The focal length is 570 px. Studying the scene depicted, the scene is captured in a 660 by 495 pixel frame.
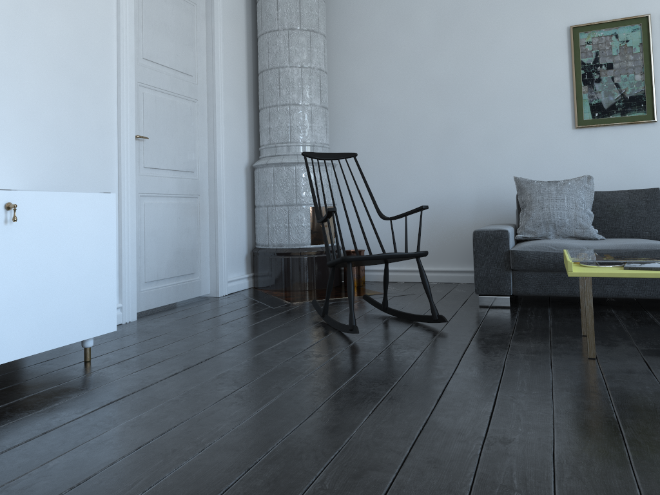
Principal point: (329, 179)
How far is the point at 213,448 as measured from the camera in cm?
151

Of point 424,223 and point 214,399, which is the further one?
point 424,223

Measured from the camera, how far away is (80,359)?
2.50 m

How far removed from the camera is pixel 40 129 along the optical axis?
113 inches

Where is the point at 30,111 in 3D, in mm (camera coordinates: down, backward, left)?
(-341, -2817, 1486)

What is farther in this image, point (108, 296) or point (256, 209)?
point (256, 209)

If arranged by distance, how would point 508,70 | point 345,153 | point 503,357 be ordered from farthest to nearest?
point 508,70 → point 345,153 → point 503,357

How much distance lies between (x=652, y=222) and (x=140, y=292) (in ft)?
11.2

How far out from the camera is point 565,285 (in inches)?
132

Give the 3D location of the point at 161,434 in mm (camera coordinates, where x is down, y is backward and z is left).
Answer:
(727, -1623, 482)

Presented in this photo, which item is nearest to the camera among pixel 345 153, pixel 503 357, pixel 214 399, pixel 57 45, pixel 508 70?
pixel 214 399

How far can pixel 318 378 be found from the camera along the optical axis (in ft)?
6.95

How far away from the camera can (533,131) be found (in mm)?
4551

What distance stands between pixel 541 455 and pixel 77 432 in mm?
1292

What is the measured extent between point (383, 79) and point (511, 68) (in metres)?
1.08

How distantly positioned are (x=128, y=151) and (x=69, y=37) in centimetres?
73

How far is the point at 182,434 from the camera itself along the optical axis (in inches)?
63.5

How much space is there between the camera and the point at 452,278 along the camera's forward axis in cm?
471

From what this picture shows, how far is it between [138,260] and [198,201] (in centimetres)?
77

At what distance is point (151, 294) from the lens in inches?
145

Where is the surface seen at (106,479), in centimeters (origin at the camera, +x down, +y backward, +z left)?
(71, -135, 53)

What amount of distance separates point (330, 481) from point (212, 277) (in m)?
3.14

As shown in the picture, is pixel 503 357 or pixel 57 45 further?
pixel 57 45
